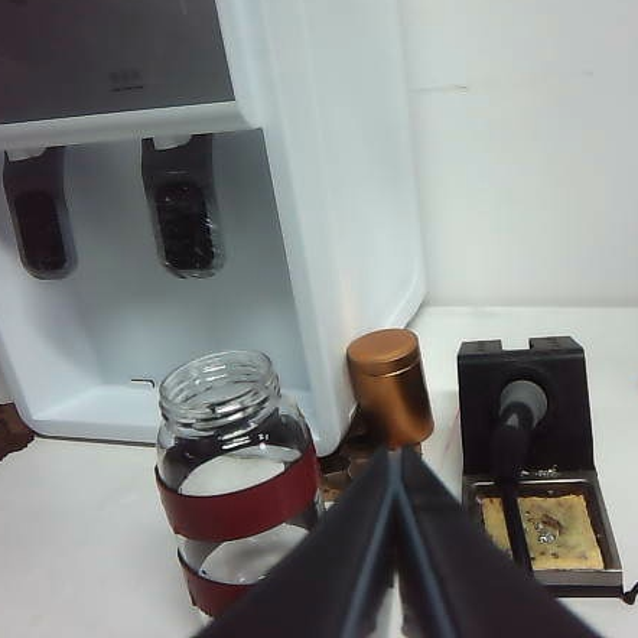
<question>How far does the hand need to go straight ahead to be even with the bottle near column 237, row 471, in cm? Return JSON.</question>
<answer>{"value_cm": 11.5}</answer>
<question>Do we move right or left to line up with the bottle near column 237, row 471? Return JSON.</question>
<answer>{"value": "left"}</answer>
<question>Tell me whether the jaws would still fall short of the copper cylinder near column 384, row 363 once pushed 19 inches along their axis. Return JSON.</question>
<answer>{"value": false}</answer>
